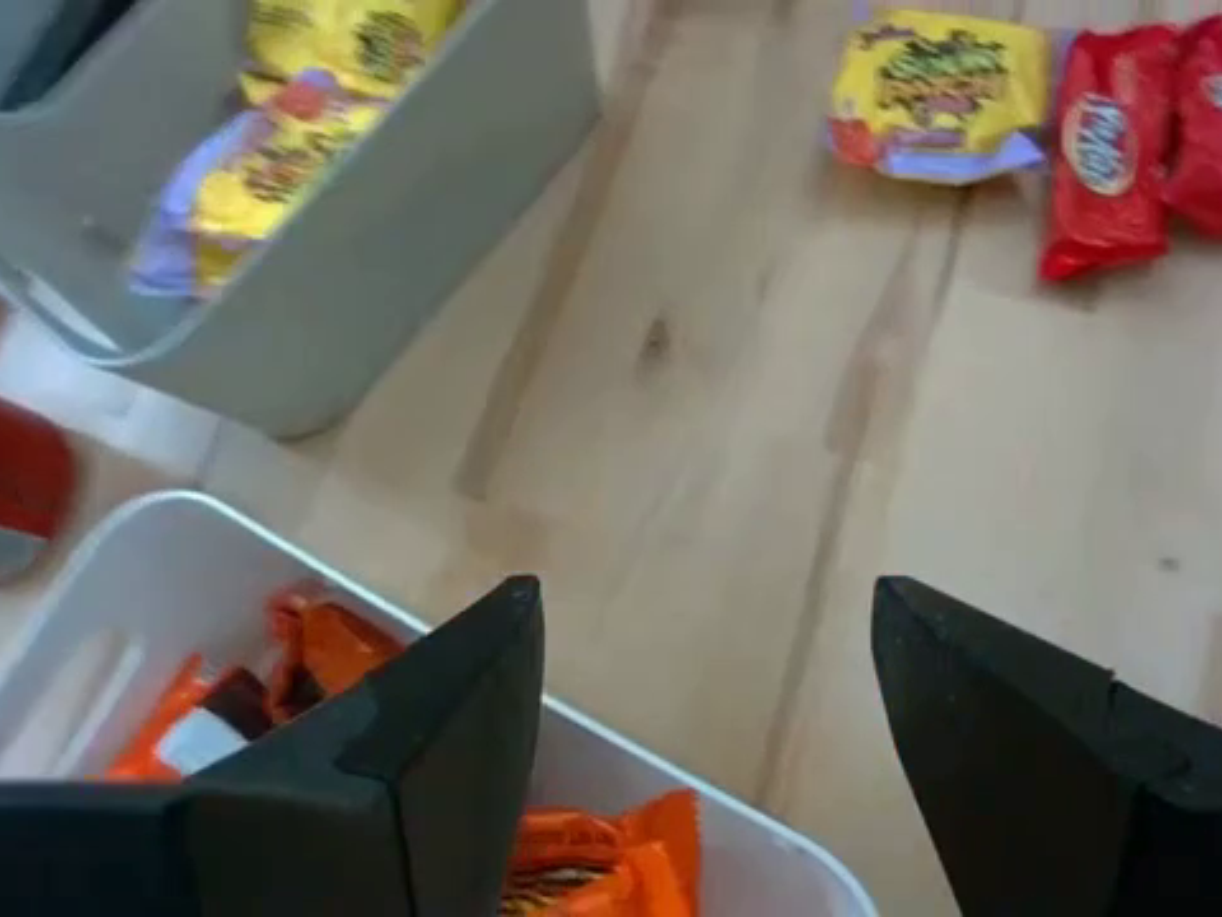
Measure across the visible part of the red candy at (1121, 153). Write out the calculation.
Actual span ≈ 3.0 cm
Opposite edges: (1060, 150), (1162, 155)
Apparent span = √((1162 − 1060)² + (155 − 150)²) = 102 px
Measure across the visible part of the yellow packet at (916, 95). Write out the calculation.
Actual span ≈ 6.8 cm
Opposite edges: (834, 87), (1047, 108)
Apparent span = √((1047 − 834)² + (108 − 87)²) = 214 px
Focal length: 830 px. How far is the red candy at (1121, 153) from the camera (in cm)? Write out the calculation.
Distance from the camera = focal length × actual span / apparent span = 830 × 3.0 / 102 = 24.4 cm
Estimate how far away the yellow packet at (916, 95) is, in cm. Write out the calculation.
Distance from the camera = focal length × actual span / apparent span = 830 × 6.8 / 214 = 26.4 cm
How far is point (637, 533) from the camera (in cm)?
25.2
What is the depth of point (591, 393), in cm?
26.9
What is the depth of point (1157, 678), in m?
0.215
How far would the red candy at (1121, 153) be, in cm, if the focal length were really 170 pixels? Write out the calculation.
Distance from the camera = focal length × actual span / apparent span = 170 × 3.0 / 102 = 5.0 cm
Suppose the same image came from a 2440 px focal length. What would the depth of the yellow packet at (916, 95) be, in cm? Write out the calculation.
Distance from the camera = focal length × actual span / apparent span = 2440 × 6.8 / 214 = 77.5 cm
